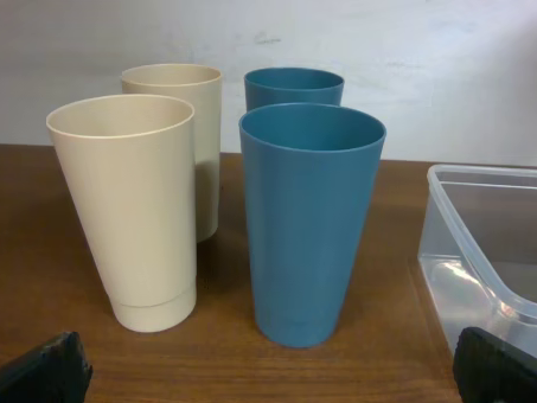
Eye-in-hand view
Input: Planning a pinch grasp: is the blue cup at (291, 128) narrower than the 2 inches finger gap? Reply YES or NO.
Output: NO
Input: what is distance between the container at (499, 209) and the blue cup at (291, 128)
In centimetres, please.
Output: 22.8 centimetres
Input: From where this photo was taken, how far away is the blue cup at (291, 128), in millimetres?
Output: 277 millimetres
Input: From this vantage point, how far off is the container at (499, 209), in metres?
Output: 0.364 metres
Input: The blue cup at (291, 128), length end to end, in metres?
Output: 0.177 metres
